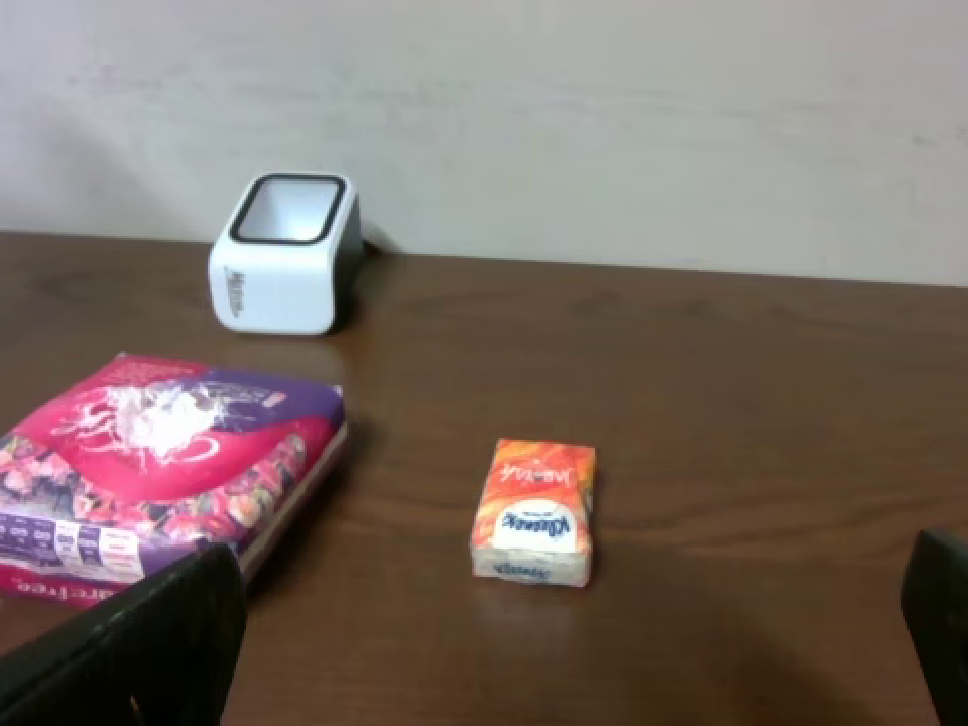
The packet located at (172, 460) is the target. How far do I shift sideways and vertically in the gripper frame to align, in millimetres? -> 167 mm to the left, 82 mm down
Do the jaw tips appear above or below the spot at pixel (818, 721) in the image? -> above
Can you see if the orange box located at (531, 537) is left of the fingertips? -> yes
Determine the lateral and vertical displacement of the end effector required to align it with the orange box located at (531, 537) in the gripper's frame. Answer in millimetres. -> 15 mm to the left, 118 mm down
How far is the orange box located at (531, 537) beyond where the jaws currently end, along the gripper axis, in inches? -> about 6.2 in
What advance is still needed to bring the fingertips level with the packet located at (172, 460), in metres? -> about 0.160 m
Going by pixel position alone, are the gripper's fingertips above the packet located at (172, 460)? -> no
